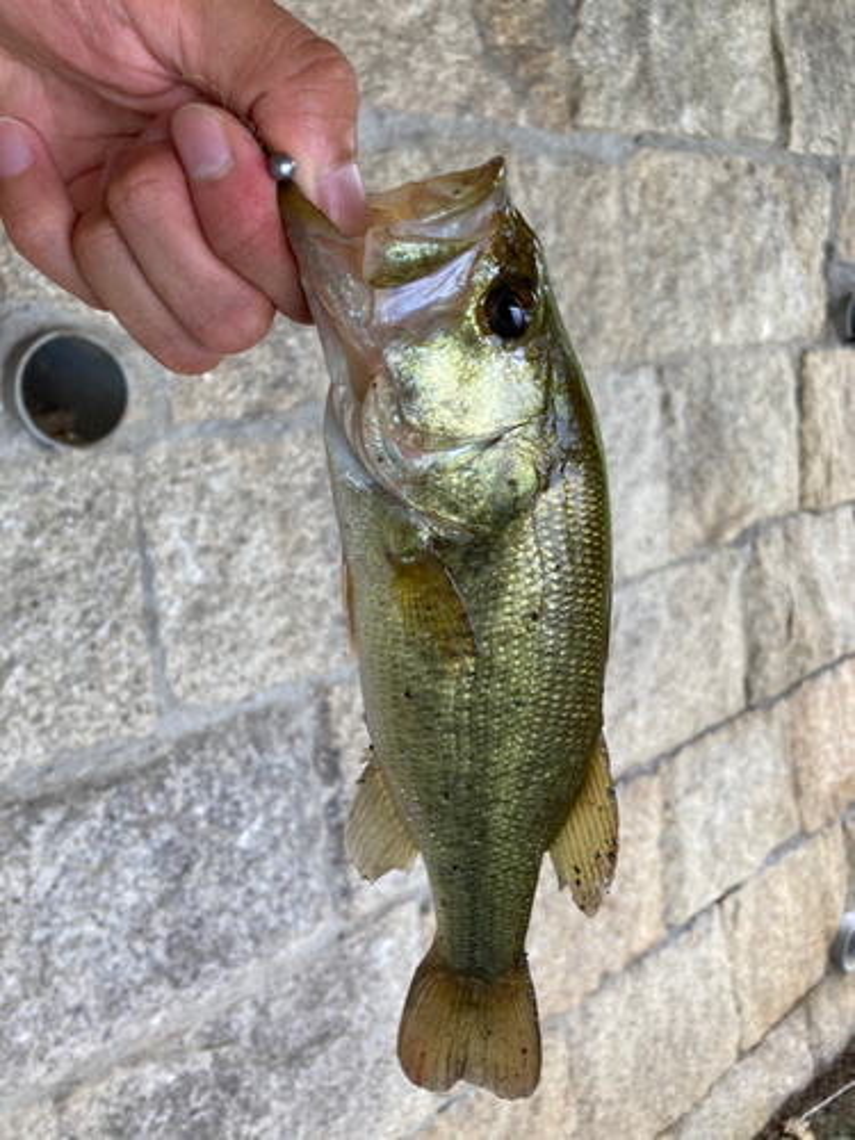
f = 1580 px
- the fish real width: 64 mm.
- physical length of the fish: 225 mm.
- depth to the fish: 386 mm.
